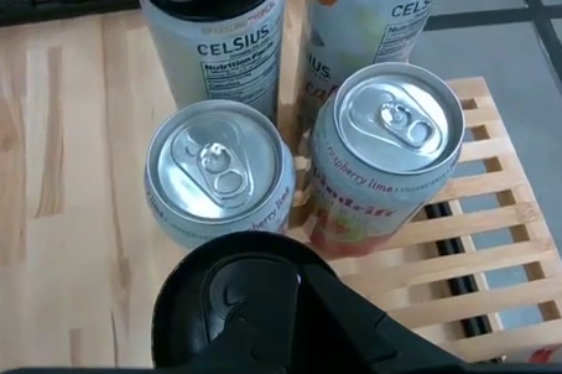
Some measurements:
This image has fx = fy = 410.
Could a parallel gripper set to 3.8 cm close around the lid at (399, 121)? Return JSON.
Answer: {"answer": false}
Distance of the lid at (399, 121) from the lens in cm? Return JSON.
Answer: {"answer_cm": 16.7}
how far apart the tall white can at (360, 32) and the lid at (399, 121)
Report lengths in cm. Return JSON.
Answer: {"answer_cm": 4.1}
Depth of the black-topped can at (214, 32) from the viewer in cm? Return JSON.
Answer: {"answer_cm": 14.5}
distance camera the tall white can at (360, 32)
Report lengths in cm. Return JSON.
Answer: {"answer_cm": 16.9}
